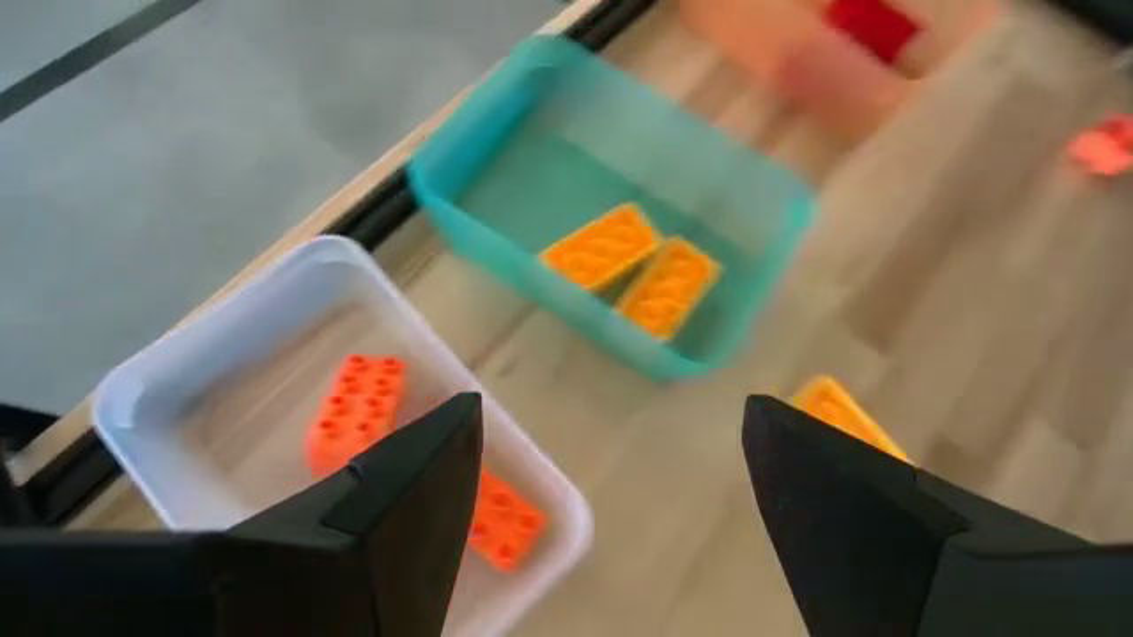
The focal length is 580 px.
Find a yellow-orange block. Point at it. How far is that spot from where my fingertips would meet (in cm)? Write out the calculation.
Where the fingertips would meet: pixel (623, 424), depth ~ 11.0 cm
Yellow-orange block: pixel (611, 245), depth ~ 32.7 cm
Forward = object depth - fingertip depth = 32.7 - 11.0 = 21.7 cm
Right of the fingertips ~ 1.4 cm
Down from the fingertips ~ -6.4 cm
Distance = sqrt(forward**2 + right**2 + down**2) = sqrt(21.7**2 + 1.4**2 + (-6.4)**2) = 22.7 cm
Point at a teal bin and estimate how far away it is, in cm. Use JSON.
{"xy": [563, 142], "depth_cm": 37.7}
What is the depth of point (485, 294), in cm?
33.6
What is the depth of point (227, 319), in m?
0.263
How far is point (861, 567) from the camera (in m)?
0.072
